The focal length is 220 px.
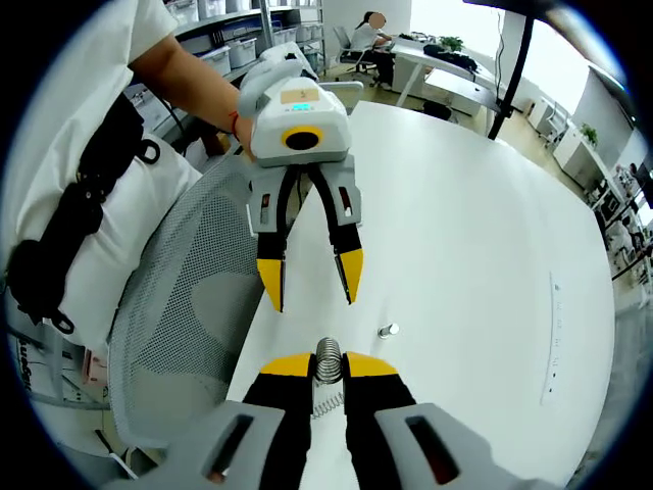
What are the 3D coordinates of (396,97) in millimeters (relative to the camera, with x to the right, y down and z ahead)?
(823, -1942, 2083)

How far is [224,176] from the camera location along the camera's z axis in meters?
0.26

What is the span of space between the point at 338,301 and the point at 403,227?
0.17m

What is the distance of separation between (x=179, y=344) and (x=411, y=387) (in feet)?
1.08

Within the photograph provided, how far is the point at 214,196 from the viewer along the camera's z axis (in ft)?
0.85

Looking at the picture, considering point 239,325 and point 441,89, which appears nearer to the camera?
point 239,325

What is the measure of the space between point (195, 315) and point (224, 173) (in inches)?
8.05

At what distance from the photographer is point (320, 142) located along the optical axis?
138 mm

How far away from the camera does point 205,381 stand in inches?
9.51

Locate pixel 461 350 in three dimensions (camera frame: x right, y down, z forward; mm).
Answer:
(198, 147, 256)

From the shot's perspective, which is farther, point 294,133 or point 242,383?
point 242,383

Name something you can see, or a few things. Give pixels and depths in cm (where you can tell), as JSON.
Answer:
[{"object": "spring", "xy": [327, 360], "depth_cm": 10.3}, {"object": "grey mesh chair", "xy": [184, 305]}]

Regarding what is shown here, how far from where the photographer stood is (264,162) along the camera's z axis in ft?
0.53

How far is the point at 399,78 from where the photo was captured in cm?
186.8

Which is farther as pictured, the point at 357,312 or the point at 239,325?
the point at 239,325

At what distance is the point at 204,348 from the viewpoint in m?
0.26

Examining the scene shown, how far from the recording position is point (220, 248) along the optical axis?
0.930 ft

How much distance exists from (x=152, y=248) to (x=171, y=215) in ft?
0.16
